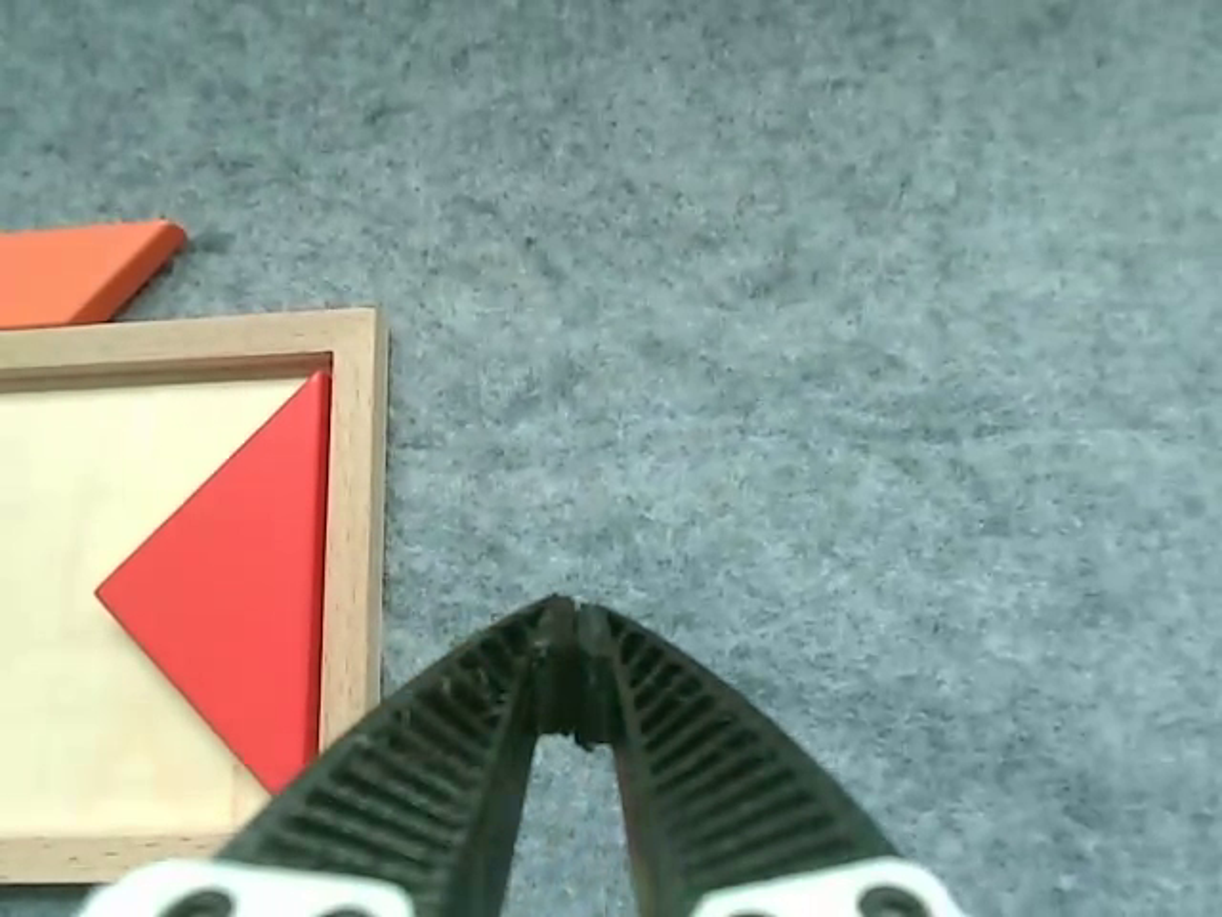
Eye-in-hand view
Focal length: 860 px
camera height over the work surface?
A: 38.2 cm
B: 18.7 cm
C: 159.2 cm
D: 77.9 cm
B
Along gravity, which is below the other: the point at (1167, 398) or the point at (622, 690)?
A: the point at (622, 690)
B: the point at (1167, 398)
B
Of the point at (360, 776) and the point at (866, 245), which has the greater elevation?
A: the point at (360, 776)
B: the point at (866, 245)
A
